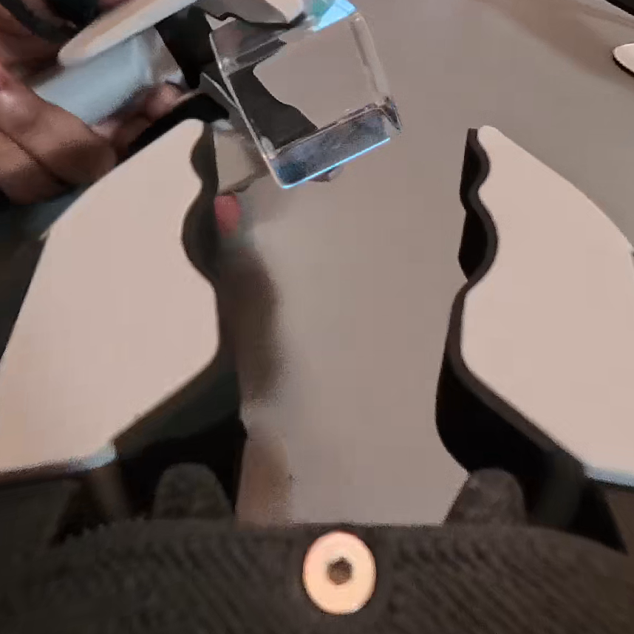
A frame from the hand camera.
Along the optical axis, the grey table at (555, 28) lies beyond the cube at (309, 89) by 29.1 cm.
Looking through the camera, the spot at pixel (245, 168) is about 19.6 cm away.
Looking at the spot at pixel (353, 437) and the spot at pixel (432, 313), what sits nearer the lens is the spot at pixel (353, 437).
The photo places the spot at pixel (216, 369) at a depth of 7.7 cm.
